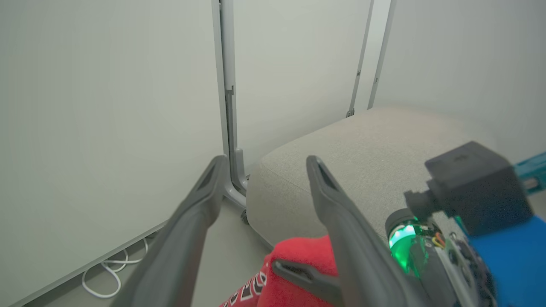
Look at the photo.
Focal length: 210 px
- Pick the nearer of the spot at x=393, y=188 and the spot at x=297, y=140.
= spot at x=393, y=188
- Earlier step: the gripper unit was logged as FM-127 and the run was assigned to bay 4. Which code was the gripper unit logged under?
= FM-127
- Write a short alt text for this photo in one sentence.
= A robot gripper's dark fingers reach toward a rounded beige seat-like object in front of plain white panels.
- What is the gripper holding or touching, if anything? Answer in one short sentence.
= The gripper's open fingers have nothing gripped between their tips, though a red item with white lettering is right by them at the bottom of the view.
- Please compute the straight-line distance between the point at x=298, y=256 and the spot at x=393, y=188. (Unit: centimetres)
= 39.5
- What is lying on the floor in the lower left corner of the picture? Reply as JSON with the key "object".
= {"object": "white cable"}
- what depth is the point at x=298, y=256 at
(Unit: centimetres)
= 14.4
